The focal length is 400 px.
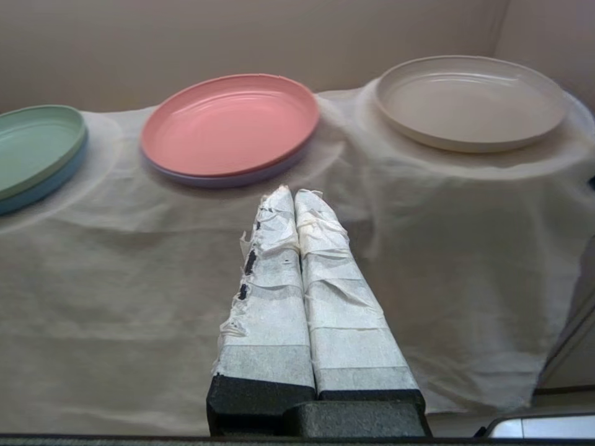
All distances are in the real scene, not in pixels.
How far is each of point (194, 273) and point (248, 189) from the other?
0.095 metres

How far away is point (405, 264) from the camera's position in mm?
409

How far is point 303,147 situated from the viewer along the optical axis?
416mm

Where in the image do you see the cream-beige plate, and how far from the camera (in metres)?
(471, 102), 0.498 metres

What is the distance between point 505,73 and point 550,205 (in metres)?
0.211

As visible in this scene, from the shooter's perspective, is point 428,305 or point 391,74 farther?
point 391,74

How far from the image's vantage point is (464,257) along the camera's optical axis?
0.412 metres

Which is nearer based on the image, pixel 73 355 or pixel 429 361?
pixel 73 355

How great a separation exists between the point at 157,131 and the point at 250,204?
0.171 metres

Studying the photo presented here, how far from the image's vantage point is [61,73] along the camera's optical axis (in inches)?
23.46

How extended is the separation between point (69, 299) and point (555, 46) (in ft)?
2.072

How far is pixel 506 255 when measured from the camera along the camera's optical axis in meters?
0.415

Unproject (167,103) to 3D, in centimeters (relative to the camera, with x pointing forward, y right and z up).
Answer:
(48.0, -15.9, 14.6)

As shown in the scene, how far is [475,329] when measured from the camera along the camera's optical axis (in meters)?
0.448

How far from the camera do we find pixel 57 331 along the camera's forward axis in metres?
0.343

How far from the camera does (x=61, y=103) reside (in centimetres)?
62.4

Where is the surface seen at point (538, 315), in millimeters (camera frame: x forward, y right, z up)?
(450, 256, -99)
